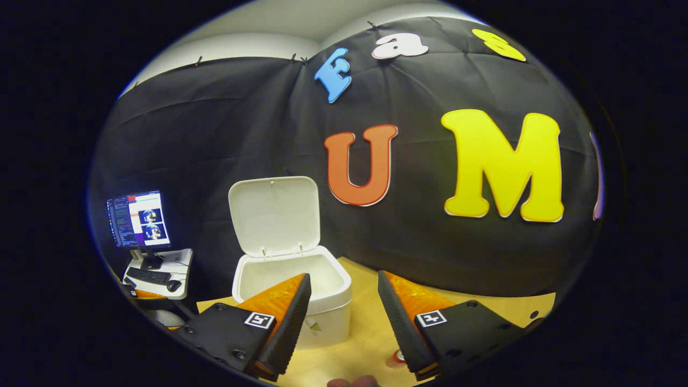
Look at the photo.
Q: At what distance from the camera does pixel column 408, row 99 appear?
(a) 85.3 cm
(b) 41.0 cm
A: b
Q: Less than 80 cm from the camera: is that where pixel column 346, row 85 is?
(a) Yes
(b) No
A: a
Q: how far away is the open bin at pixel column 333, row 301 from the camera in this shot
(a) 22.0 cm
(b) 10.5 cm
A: a
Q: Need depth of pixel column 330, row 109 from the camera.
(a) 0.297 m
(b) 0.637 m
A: b
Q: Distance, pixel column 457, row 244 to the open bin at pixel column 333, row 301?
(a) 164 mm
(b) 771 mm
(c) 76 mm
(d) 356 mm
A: d
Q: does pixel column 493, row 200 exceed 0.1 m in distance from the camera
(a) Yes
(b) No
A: a
